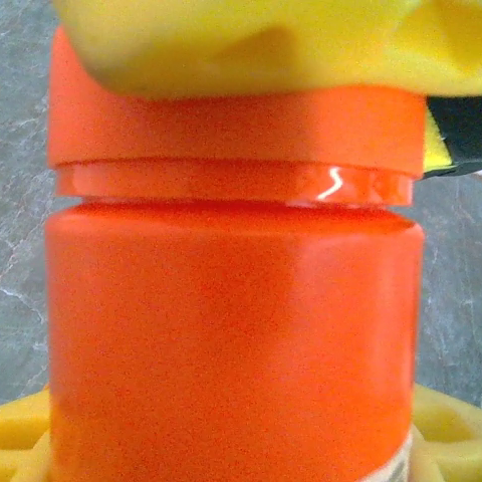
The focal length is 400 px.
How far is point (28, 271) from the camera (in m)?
0.282
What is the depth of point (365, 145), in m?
0.048
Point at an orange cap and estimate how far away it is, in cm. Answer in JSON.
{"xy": [282, 146], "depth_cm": 4.5}
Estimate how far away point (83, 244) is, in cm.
5.0
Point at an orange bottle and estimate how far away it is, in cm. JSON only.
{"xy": [233, 266], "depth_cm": 4.6}
